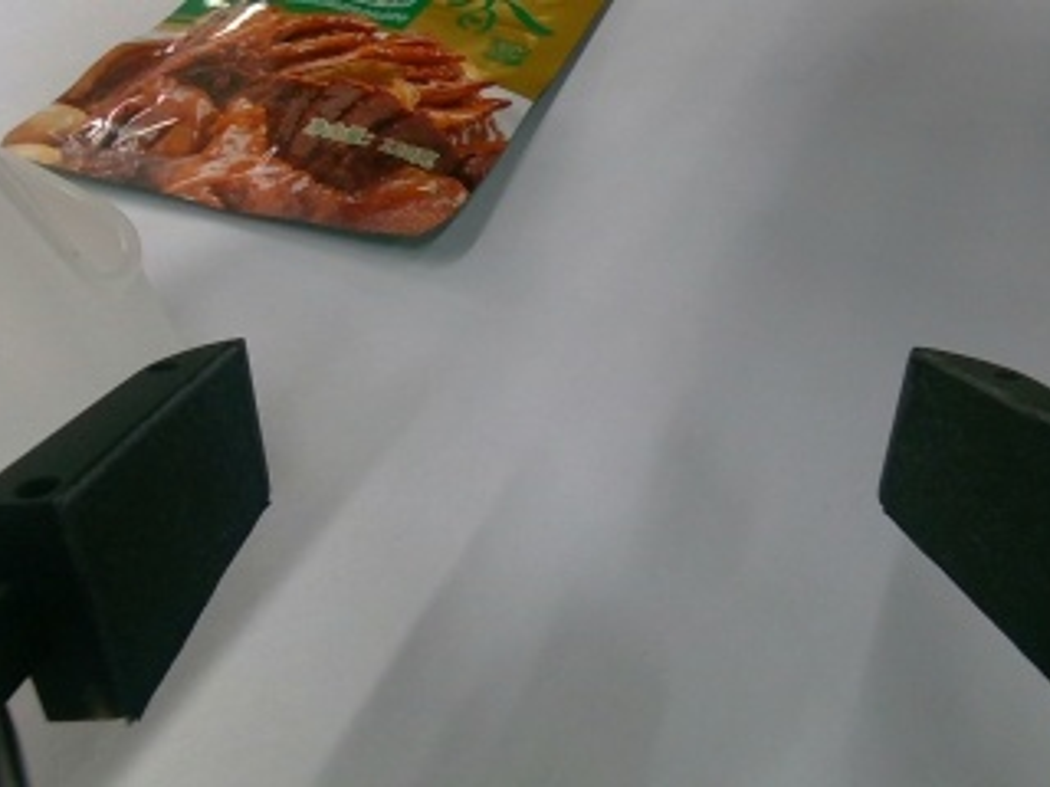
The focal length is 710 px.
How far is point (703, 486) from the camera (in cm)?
15.4
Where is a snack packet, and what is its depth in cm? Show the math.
Pixel: (300, 109)
Opposite edges: (27, 118), (520, 118)
Apparent span = 520 - 27 = 493 px
True span ≈ 16.8 cm
Depth = focal length × true span / apparent span = 710 × 16.8 / 493 = 24.2 cm
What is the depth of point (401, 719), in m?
0.13
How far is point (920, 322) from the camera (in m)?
0.18
